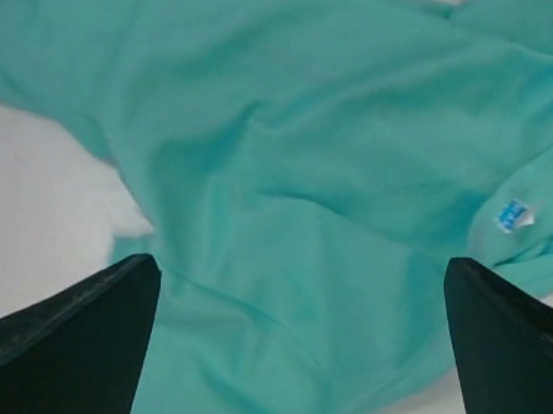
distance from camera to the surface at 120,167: 34.6 centimetres
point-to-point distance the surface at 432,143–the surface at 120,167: 19.9 centimetres
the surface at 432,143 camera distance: 37.7 centimetres
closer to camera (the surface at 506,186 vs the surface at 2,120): the surface at 506,186
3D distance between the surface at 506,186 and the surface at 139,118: 23.1 centimetres
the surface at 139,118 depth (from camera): 35.1 centimetres
